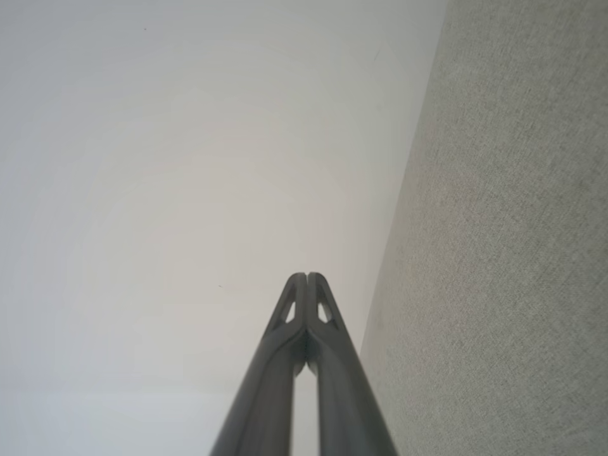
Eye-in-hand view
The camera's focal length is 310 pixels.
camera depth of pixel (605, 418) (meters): 0.125
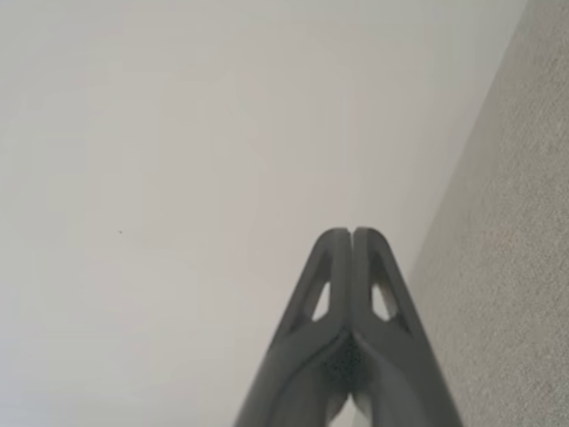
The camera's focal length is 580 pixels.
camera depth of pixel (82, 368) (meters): 0.810
